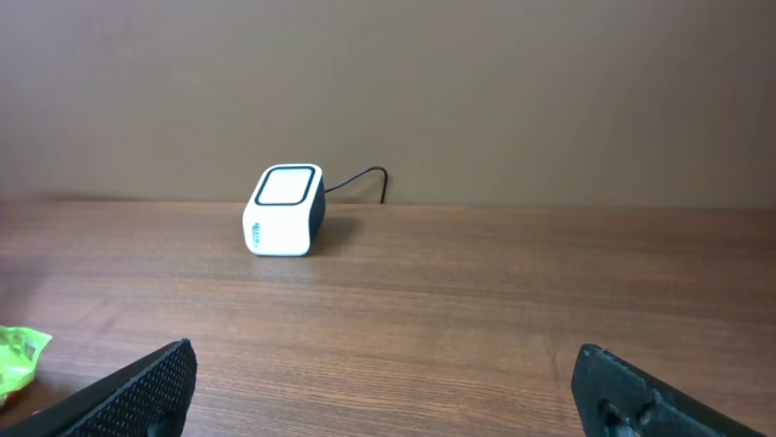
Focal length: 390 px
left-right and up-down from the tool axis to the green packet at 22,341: 296 mm left / 153 mm down
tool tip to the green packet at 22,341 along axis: 173 mm
